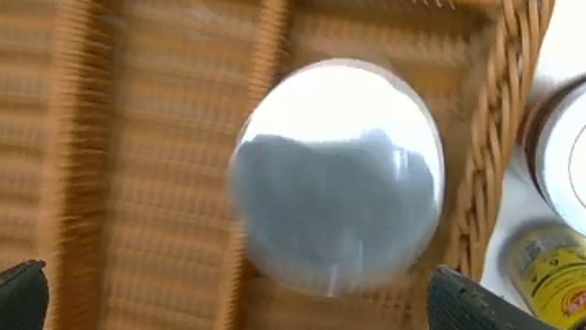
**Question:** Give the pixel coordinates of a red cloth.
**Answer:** No red cloth in view, so I can't say.

